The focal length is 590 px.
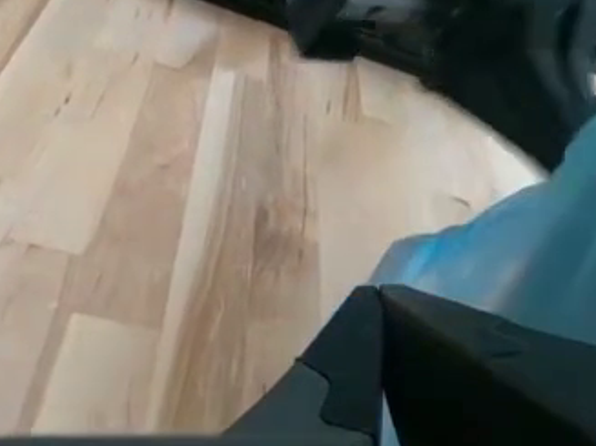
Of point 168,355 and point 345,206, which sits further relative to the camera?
point 345,206

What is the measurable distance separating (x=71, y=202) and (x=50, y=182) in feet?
0.060

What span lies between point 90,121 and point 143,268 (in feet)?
0.392

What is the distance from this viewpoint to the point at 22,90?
379mm

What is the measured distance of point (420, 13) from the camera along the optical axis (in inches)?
8.38

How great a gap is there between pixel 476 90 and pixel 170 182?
21.0 centimetres

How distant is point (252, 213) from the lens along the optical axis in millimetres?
380

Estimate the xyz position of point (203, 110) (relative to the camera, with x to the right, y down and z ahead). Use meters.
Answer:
(-0.069, -0.083, 0.431)

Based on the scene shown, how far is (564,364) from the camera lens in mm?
60

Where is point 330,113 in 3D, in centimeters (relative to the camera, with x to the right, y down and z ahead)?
(2.8, -9.1, 48.9)

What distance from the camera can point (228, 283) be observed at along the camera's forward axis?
1.105 feet

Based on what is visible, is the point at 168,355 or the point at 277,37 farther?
the point at 277,37

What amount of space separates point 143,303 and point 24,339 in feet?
0.190

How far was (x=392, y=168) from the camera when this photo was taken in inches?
18.49

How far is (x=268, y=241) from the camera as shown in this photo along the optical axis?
1.210 ft

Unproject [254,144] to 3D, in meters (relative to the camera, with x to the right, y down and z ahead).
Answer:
(-0.031, -0.057, 0.425)

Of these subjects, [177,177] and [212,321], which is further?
[177,177]

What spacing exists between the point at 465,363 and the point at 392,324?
22 mm

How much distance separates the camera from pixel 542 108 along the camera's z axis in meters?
0.209

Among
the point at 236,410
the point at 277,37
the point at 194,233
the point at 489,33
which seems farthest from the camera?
the point at 277,37

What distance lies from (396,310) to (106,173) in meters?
0.301

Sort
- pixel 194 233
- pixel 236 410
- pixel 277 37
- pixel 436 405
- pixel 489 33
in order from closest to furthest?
pixel 436 405 < pixel 489 33 < pixel 236 410 < pixel 194 233 < pixel 277 37

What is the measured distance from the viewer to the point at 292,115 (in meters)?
0.467
